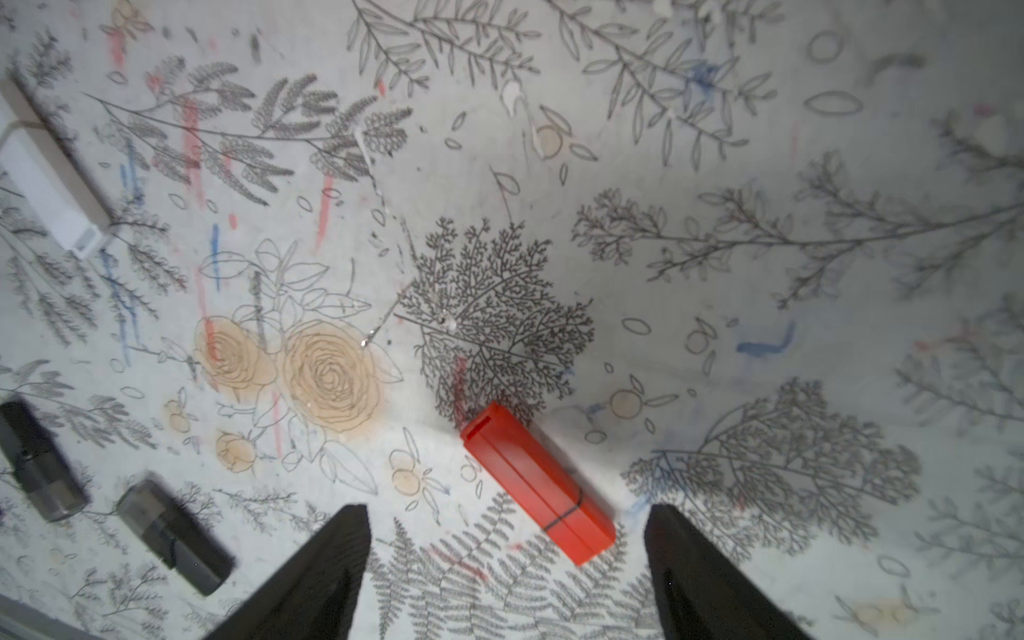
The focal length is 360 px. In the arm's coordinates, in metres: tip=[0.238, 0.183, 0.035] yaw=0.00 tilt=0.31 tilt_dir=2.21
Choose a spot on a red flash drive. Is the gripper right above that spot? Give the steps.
Red flash drive: pixel (499, 441)
Where the gripper would land: (519, 481)
Error right in the picture: about -0.006 m
Error up in the picture: about 0.012 m
Picture right, in the arm's axes = (cos(yaw), sin(yaw)) = (cos(0.00), sin(0.00)) = (1.000, 0.000)
Picture up, in the arm's axes = (-sin(yaw), cos(yaw)) = (0.000, 1.000)
Move = error right * picture right + error up * picture up = -0.006 * (1.000, 0.000) + 0.012 * (0.000, 1.000) = (-0.006, 0.012) m
Target = tip + move = (0.238, 0.183) + (-0.006, 0.012) = (0.232, 0.195) m
Distance to move = sqrt((-0.006)^2 + 0.012^2) = 0.013 m
Lined up (within 0.02 m)? 0.013 < 0.02, so yes
